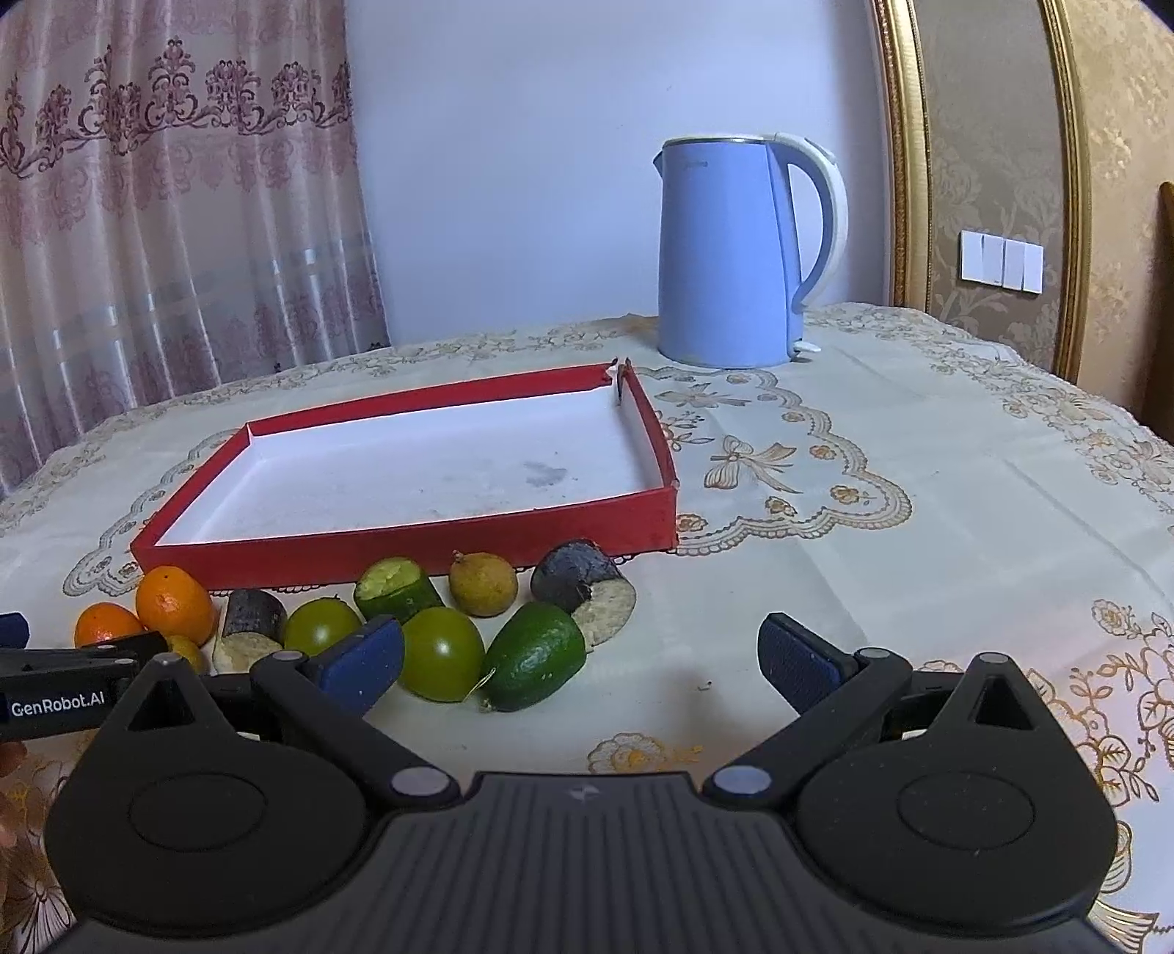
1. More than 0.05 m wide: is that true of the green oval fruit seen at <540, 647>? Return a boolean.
false
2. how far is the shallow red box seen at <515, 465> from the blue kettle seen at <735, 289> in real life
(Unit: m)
0.281 m
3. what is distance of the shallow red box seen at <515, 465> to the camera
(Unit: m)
0.351 m
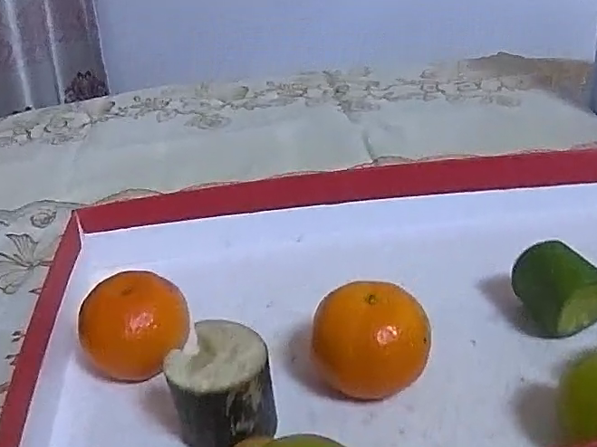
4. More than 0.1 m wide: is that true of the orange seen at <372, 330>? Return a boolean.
false
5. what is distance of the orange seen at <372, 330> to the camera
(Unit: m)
0.227 m
